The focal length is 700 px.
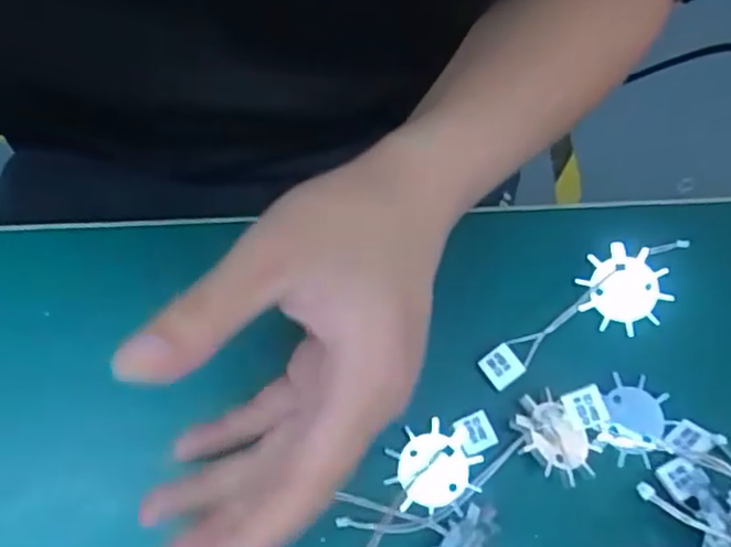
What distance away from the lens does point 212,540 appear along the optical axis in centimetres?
22.5

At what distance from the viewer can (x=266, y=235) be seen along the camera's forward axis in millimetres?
242

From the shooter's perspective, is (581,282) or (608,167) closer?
(581,282)

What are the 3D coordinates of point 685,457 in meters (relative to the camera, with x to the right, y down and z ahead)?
(0.138, 0.079, 0.300)

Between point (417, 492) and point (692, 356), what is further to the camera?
point (692, 356)

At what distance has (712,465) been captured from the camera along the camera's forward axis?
29.0 centimetres

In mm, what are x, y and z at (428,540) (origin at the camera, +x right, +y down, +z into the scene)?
(26, 111, 287)

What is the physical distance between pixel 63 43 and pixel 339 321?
30.1cm

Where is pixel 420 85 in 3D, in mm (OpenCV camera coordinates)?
(33, -113, 416)

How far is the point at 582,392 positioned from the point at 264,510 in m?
0.14

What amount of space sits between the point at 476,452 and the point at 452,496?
21mm

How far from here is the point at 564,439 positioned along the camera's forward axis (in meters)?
0.29

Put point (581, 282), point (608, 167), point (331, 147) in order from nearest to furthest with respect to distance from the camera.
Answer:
point (581, 282)
point (331, 147)
point (608, 167)

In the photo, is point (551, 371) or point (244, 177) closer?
point (551, 371)

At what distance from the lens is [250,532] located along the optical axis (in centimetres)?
21.7

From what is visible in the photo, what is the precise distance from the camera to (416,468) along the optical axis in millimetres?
293

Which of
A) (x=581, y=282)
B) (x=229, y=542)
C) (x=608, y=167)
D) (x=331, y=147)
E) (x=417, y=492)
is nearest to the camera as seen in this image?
(x=229, y=542)

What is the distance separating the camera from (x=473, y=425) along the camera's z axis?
0.994 feet

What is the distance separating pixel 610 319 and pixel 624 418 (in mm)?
44

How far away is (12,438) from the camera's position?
0.30 meters

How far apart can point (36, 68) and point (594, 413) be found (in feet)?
1.22

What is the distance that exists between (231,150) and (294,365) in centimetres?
20.8

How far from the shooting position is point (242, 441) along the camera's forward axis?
10.61 inches
